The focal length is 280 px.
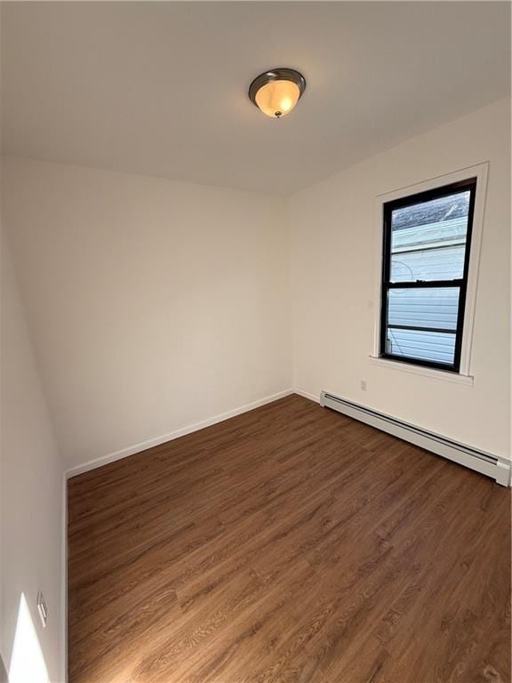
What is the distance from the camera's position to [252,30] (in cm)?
118

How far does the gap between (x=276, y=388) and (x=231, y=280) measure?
157 centimetres

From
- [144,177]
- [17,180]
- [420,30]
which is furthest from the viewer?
[144,177]

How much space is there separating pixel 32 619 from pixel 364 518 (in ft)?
5.89

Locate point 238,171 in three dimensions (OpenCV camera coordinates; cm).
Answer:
(-16, -159, 259)

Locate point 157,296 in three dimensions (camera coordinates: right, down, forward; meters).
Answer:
(-0.96, -0.44, 2.71)

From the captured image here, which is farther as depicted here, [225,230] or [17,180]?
[225,230]

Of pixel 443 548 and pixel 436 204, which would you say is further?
pixel 436 204

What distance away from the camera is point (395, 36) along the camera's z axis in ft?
4.15

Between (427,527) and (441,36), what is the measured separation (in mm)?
2670

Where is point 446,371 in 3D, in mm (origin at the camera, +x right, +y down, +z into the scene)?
(1626, 254, 2361)

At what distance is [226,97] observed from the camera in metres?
1.58

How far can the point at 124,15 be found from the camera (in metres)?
1.08

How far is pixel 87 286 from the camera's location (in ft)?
7.73

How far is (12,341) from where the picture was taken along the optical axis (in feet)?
5.05

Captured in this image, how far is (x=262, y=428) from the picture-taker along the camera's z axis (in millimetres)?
3088

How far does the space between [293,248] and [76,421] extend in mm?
3016

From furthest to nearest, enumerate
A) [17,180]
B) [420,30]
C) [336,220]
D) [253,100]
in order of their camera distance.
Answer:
1. [336,220]
2. [17,180]
3. [253,100]
4. [420,30]

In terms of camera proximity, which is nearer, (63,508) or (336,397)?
(63,508)

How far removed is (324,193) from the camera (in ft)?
9.94

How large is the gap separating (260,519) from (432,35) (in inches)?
111

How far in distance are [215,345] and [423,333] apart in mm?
2089

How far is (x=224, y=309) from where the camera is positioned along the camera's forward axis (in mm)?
3154
